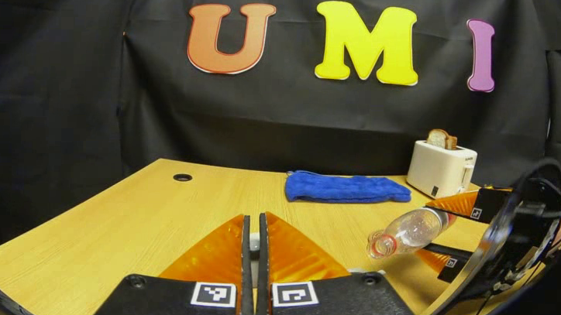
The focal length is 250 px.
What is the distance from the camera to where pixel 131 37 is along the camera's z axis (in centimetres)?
68.7

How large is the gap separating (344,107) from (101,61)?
33.36 inches

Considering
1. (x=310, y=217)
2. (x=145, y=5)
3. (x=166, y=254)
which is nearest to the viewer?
(x=166, y=254)

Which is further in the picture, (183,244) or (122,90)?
(122,90)

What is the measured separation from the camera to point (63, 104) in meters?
0.543

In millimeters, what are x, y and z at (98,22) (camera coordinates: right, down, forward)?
(-626, -503, 555)

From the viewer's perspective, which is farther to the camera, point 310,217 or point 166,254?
point 310,217

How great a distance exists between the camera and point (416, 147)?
2.294 feet

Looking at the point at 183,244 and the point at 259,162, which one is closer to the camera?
the point at 183,244

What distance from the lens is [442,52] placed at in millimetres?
637

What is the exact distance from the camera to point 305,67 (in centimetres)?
71.9

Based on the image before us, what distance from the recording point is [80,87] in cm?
58.5

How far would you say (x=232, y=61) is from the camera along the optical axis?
2.392 ft

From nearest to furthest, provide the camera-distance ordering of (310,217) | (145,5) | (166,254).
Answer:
(166,254), (310,217), (145,5)

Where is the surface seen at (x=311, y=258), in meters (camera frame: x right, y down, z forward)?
(0.015, 0.054, 0.108)

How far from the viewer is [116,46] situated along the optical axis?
2.191 ft

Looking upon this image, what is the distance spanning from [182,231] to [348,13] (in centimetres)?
82.8

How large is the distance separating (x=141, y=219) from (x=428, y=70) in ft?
2.995

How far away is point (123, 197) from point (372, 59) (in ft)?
2.670

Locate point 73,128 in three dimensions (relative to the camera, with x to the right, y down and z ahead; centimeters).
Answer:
(-67.5, -7.5, 59.9)

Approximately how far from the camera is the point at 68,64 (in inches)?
20.26

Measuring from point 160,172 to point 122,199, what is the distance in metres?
0.214

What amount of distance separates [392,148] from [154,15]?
3.290 feet
